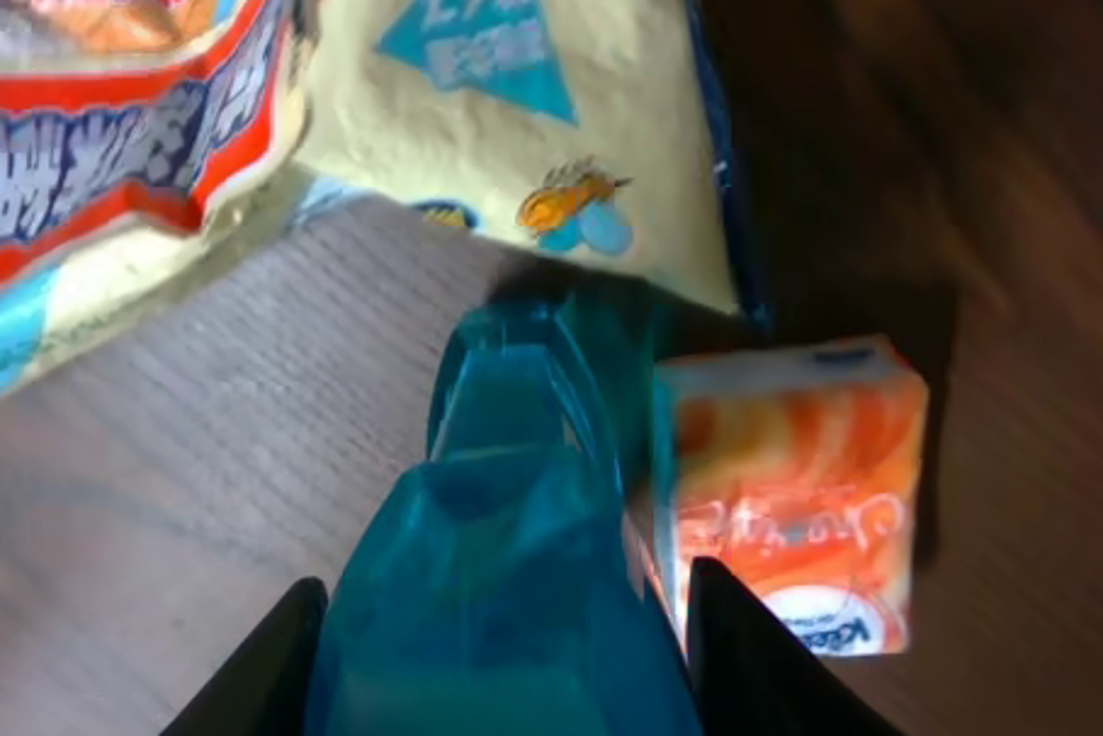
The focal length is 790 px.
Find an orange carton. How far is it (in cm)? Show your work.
Position in the image: (788, 487)
Opposite edges: (656, 492), (914, 498)
Size in pixels = √((914 − 656)² + (498 − 492)²) = 258 px
Real size ≈ 5.3 cm
Depth = focal length × real size ÷ size in pixels = 790 × 5.3 ÷ 258 = 16.2 cm
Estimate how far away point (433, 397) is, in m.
0.193
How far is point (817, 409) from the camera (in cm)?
15.9
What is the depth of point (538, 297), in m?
0.186
